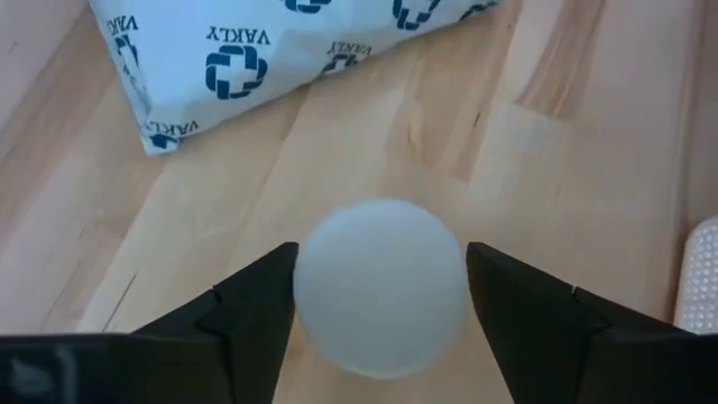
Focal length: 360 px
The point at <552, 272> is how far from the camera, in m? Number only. 0.161
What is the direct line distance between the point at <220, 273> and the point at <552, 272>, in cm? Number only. 14.5
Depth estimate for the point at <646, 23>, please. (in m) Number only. 0.200
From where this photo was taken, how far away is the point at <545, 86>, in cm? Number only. 18.6
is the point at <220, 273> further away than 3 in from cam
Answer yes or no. Yes
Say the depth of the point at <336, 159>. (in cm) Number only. 17.1
